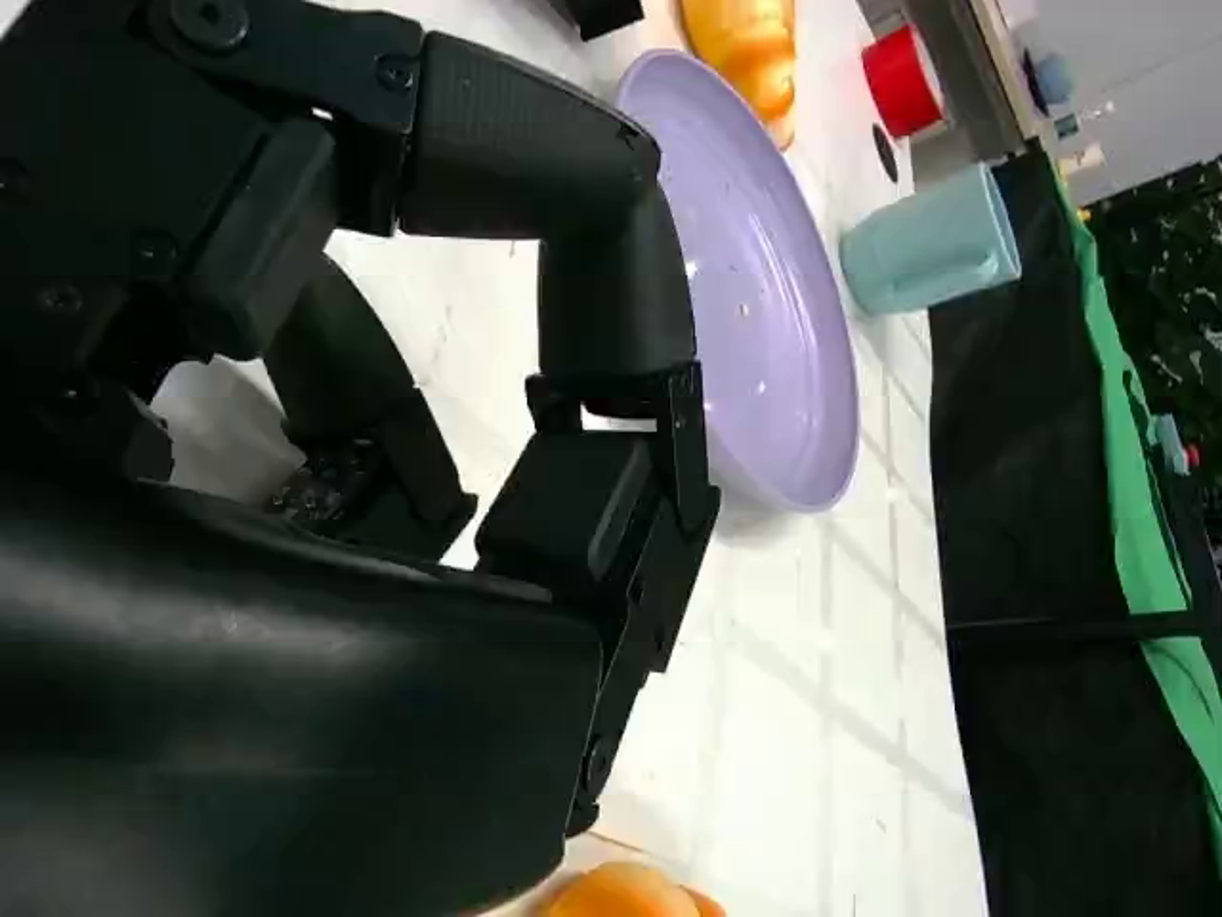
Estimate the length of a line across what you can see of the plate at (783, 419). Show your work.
Real span: about 20.3 cm
Opposite edges: (691, 57), (809, 510)
Apparent span = sqrt((809 - 691)^2 + (510 - 57)^2) = 468 px
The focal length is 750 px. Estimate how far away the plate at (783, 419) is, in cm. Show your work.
Distance = focal length * real span / apparent span = 750 * 20.3 / 468 = 32.5 cm
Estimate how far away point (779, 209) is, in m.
0.378
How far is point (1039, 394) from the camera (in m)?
0.883
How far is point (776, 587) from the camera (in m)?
0.320
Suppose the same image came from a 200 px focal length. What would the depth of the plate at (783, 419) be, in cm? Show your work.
Distance = focal length * real span / apparent span = 200 * 20.3 / 468 = 8.7 cm
